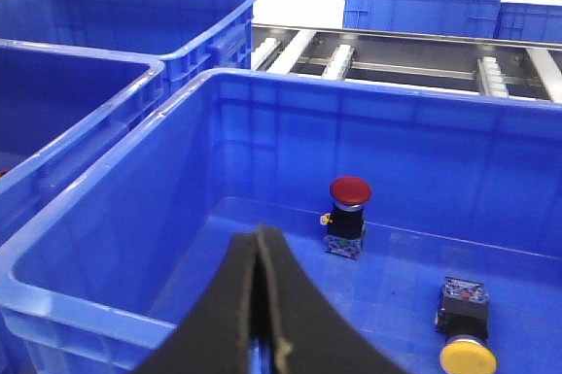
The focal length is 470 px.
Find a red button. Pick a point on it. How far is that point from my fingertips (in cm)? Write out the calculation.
Where the fingertips would meet: pixel (257, 265), depth ≈ 11.7 cm
Red button: pixel (351, 190), depth ≈ 42.9 cm
Ahead = object depth − fingertip depth = 42.9 − 11.7 = 31.2 cm
Right of the fingertips ≈ 8.6 cm
Down from the fingertips ≈ 1.7 cm
Total distance = √(ahead² + right² + down²) = √(31.2² + 8.6² + 1.7²) = 32.4 cm
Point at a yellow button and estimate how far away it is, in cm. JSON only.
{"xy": [466, 359], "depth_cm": 34.2}
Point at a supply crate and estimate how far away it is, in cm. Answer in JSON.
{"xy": [377, 6], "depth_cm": 109.2}
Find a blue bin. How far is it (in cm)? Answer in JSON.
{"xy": [245, 149], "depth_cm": 50.1}
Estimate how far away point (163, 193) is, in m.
0.402
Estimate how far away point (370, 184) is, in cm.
47.2
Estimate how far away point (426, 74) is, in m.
0.980
